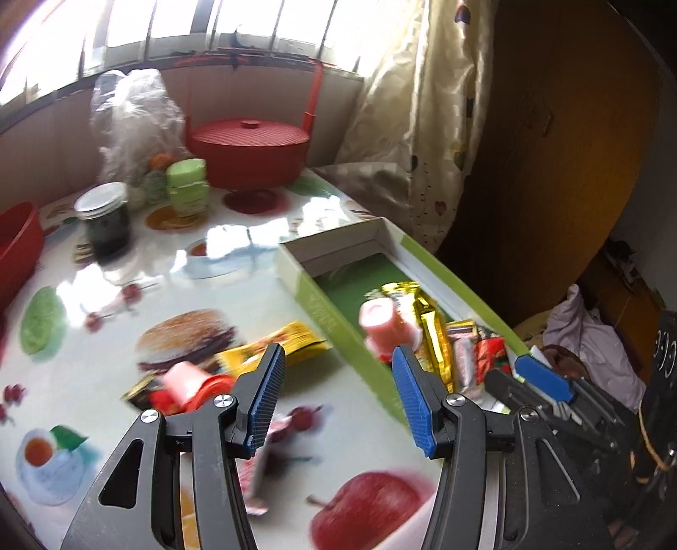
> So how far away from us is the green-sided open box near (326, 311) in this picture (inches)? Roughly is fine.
8
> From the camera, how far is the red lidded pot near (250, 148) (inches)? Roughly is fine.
13
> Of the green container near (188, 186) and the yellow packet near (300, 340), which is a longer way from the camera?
green container
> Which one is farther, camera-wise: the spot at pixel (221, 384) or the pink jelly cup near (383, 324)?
pink jelly cup near (383, 324)
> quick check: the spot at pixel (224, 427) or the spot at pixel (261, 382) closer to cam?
spot at pixel (224, 427)
